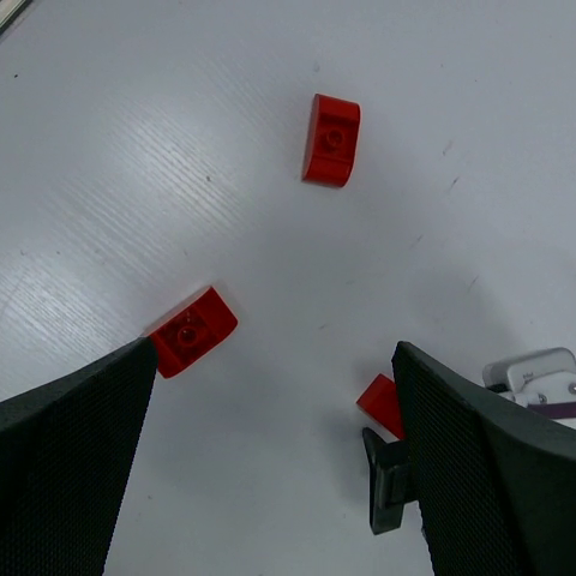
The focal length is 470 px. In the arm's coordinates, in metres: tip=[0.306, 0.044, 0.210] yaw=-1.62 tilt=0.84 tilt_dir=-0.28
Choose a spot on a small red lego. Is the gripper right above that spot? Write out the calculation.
Small red lego: at (334, 125)
Where the gripper would land: (219, 299)
Offset right in the image ≈ 0.082 m
Offset up in the image ≈ 0.123 m
Image right, in the arm's axes = (cos(yaw), sin(yaw)) = (cos(-1.62), sin(-1.62)) = (-0.049, -0.999)
Image up, in the arm's axes = (-sin(yaw), cos(yaw)) = (0.999, -0.049)
Move = offset right × image right + offset up × image up = 0.082 × (-0.049, -0.999) + 0.123 × (0.999, -0.049) = (0.119, -0.088) m
Target = tip + move = (0.306, 0.044) + (0.119, -0.088) = (0.425, -0.044) m
Length of the move = √(0.119² + (-0.088)²) = 0.148 m
Lined up (within 0.02 m)? 0.148 ≥ 0.02, so no
